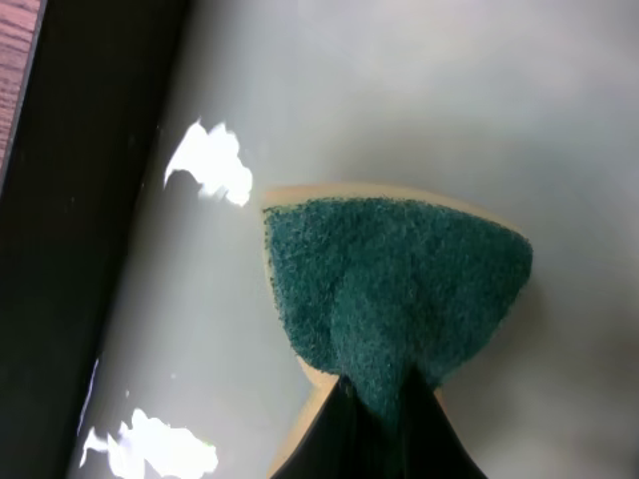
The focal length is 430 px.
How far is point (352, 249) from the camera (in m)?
0.094
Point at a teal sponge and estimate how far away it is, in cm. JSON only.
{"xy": [400, 272], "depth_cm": 9.3}
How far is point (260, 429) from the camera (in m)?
0.130
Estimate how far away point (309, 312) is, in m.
0.094
